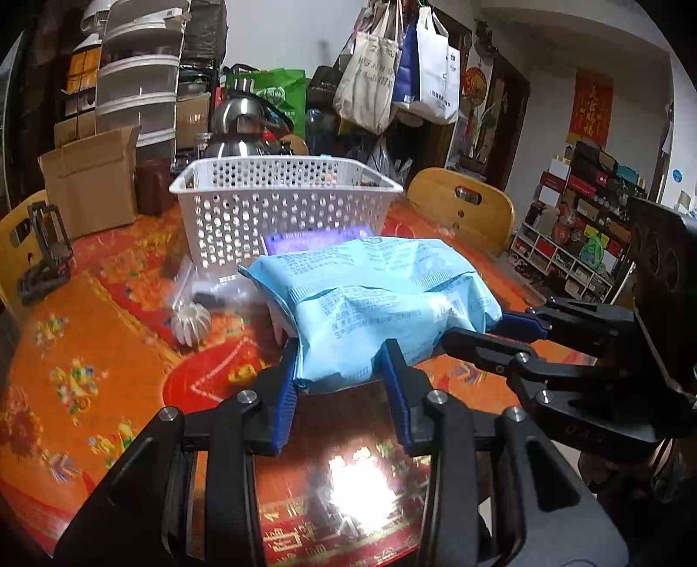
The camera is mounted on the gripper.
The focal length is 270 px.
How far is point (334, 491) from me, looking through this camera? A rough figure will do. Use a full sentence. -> The camera's distance to point (334, 491) comes out to 15 cm.
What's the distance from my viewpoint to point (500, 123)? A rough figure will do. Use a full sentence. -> The distance from the camera to point (500, 123) is 226 cm.
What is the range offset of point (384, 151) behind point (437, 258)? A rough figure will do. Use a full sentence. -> Compared with point (437, 258), point (384, 151) is farther from the lens by 80 cm.
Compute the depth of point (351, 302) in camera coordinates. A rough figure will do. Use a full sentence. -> The camera is separated from point (351, 302) by 12 cm.
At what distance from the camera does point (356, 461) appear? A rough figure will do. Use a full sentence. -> Along the camera's viewing axis, point (356, 461) is 17 cm out.
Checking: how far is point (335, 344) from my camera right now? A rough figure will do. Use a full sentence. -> The range from the camera to point (335, 344) is 11 cm.
